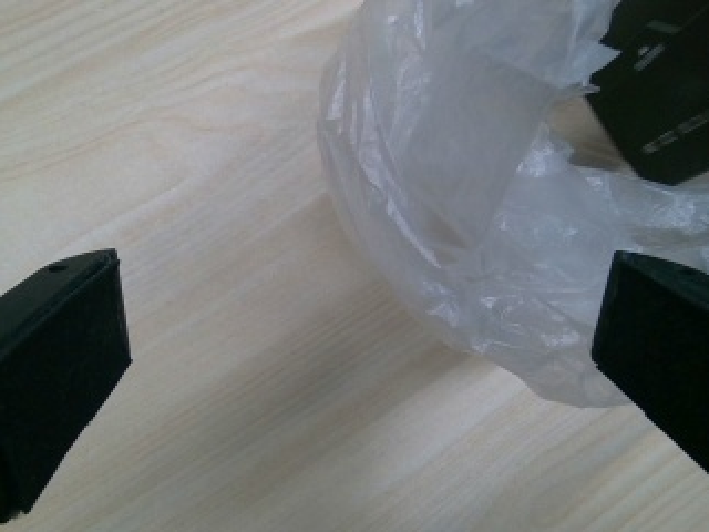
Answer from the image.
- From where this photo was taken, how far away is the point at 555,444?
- 6 inches
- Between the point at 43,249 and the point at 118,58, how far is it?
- 3 inches
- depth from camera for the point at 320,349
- 6 inches
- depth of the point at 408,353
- 6 inches
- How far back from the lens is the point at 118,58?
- 7 inches
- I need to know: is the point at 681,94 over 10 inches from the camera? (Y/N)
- N
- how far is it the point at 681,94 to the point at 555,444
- 5 inches
